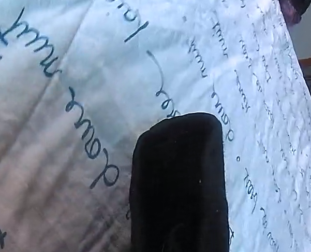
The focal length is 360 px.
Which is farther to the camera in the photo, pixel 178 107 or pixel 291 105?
pixel 291 105

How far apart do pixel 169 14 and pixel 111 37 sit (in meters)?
0.07

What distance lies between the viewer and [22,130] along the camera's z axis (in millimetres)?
125

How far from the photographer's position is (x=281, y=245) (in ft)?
1.22

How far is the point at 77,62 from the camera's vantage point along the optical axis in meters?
0.16

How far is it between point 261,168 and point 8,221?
0.939ft

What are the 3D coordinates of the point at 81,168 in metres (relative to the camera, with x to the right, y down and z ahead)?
(-0.031, 0.017, 0.148)

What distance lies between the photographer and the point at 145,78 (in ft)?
0.66

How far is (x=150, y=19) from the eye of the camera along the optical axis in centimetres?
21.5

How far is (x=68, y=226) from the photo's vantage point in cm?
13.5

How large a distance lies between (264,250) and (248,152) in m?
0.10

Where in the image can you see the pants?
(181, 224)

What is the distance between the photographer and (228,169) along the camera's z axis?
0.905 ft

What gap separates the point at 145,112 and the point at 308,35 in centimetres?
255.4

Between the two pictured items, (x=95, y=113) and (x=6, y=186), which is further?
(x=95, y=113)

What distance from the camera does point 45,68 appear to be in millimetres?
140

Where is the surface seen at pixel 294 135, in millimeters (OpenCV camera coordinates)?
(209, 10, 525)

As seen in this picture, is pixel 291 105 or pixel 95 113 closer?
pixel 95 113
